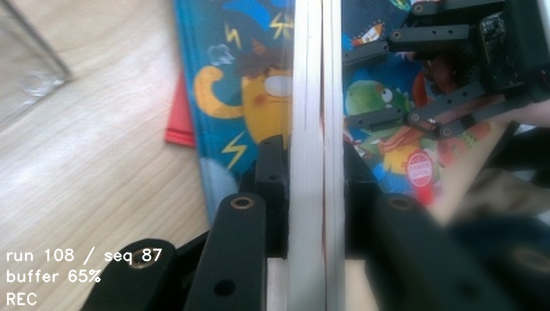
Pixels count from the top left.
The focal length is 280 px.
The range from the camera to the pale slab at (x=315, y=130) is 3 in.
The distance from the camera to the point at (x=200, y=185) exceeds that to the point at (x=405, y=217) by 6 in.
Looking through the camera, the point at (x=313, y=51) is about 3 in away.
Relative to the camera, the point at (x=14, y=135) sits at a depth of 7 in.
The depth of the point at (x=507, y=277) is 2 in.
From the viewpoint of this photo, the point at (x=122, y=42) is 8 in away.
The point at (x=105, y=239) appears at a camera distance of 7 in.
